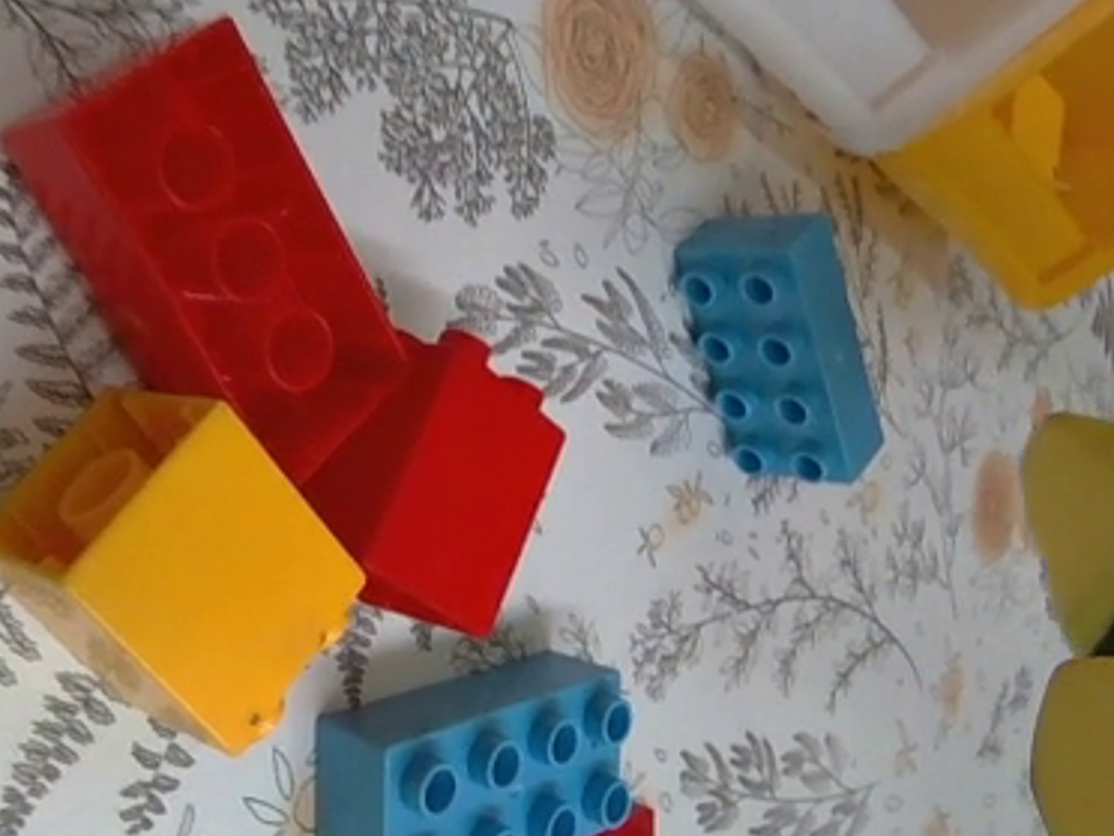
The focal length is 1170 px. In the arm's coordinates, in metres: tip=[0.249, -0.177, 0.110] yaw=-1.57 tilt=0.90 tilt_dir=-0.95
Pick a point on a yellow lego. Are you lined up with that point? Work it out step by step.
Yellow lego: pixel (157, 540)
Spot straight below the gripper: (45, 587)
Error right in the picture ≈ 0.012 m
Error up in the picture ≈ 0.005 m
Picture right, in the arm's axes = (cos(yaw), sin(yaw)) = (cos(-1.57), sin(-1.57)) = (0.001, -1.000)
Picture up, in the arm's axes = (-sin(yaw), cos(yaw)) = (1.000, 0.001)
Move = error right × picture right + error up × picture up = 0.012 × (0.001, -1.000) + 0.005 × (1.000, 0.001) = (0.005, -0.012) m
Goal = tip + move = (0.249, -0.177) + (0.005, -0.012) = (0.254, -0.189) m
Length of the move = √(0.005² + (-0.012)²) = 0.013 m
Lined up (within 0.02 m)? 0.013 < 0.02, so yes
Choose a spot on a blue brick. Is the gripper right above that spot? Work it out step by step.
Blue brick: pixel (468, 780)
Spot straight below the gripper: (45, 587)
Error right in the picture ≈ 0.081 m
Error up in the picture ≈ -0.049 m
Picture right, in the arm's axes = (cos(yaw), sin(yaw)) = (cos(-1.57), sin(-1.57)) = (0.001, -1.000)
Picture up, in the arm's axes = (-sin(yaw), cos(yaw)) = (1.000, 0.001)
Move = error right × picture right + error up × picture up = 0.081 × (0.001, -1.000) + (-0.049) × (1.000, 0.001) = (-0.049, -0.081) m
Goal = tip + move = (0.249, -0.177) + (-0.049, -0.081) = (0.200, -0.258) m
Length of the move = √((-0.049)² + (-0.081)²) = 0.095 m
Lined up (within 0.02 m)? 0.095 ≥ 0.02, so no
